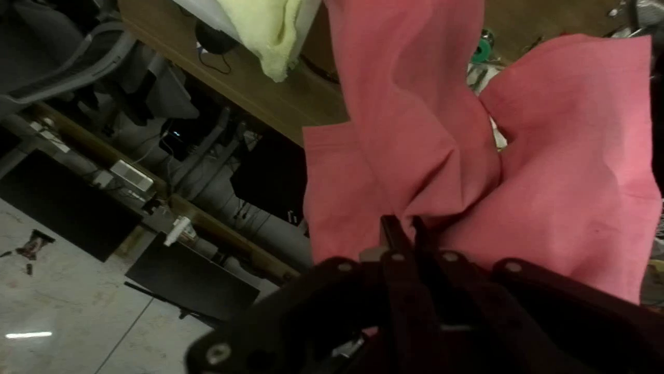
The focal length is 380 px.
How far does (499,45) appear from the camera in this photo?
0.674 metres

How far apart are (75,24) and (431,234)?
2382 millimetres

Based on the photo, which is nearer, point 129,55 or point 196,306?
point 129,55

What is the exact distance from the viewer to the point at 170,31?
1.096 m

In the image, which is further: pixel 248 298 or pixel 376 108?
pixel 248 298

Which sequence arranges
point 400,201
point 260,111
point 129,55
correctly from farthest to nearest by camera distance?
point 129,55, point 260,111, point 400,201

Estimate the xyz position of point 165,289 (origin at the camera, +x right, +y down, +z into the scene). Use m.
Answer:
(-1.103, 0.657, 2.504)

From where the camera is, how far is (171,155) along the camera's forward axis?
286.9 cm

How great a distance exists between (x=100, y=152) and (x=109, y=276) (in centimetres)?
86.6

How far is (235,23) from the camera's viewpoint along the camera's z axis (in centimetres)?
39.1

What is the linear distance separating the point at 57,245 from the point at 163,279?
0.800 metres

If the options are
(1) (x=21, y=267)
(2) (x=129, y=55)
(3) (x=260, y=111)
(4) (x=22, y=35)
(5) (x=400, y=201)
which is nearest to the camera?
(5) (x=400, y=201)

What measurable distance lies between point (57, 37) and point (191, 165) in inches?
44.90

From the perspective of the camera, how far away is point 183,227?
264.3 cm

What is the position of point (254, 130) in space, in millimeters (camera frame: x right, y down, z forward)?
(-593, -441, 2851)

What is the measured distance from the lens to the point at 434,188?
0.143 m

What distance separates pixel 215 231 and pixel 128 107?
1.228m

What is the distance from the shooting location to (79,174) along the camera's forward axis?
108.30 inches

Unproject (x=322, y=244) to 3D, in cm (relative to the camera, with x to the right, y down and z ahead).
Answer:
(-0.5, 2.5, 17.0)

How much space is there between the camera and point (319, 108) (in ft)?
3.483

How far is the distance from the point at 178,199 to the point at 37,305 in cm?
115.8

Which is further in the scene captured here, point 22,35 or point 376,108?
point 22,35

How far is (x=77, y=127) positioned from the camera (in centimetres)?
237.9
